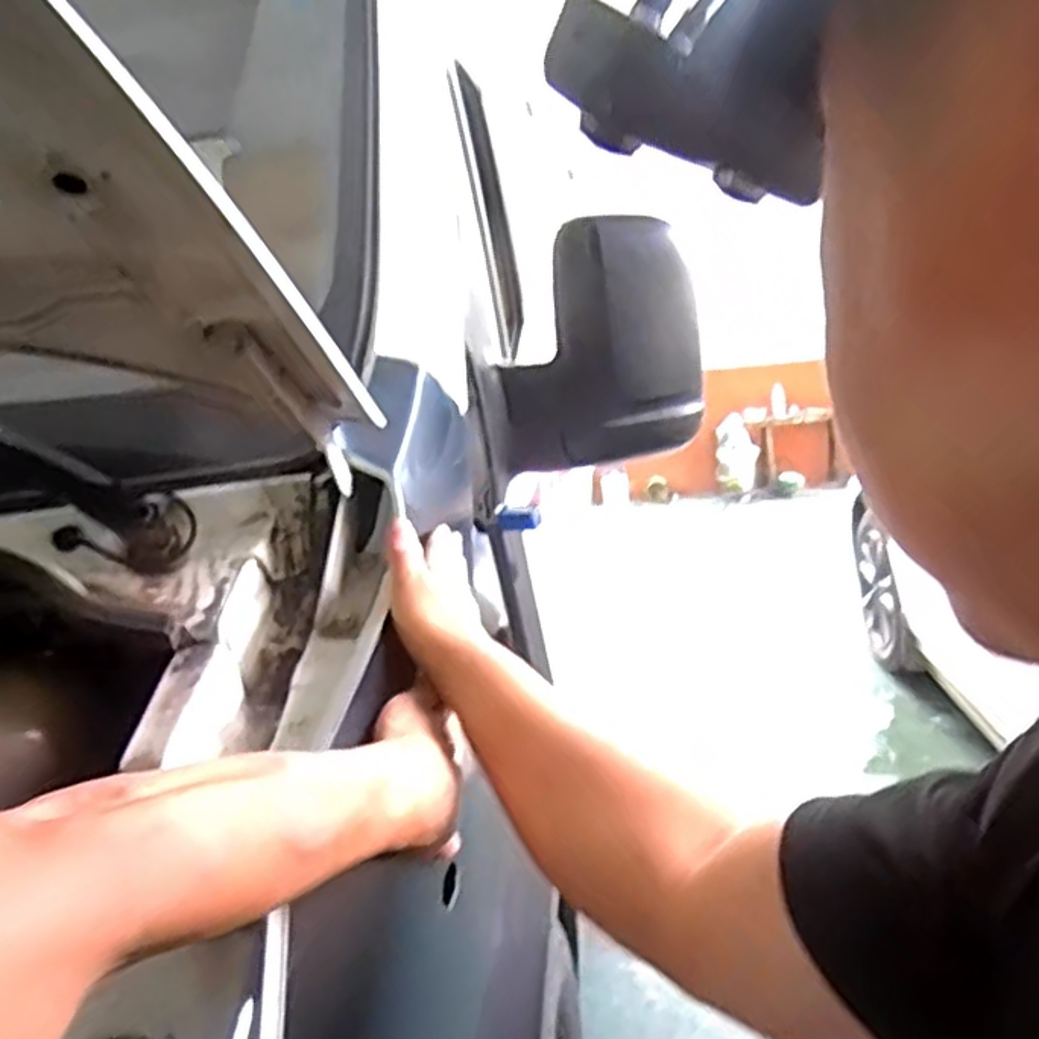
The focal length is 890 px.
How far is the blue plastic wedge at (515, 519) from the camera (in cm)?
85.8
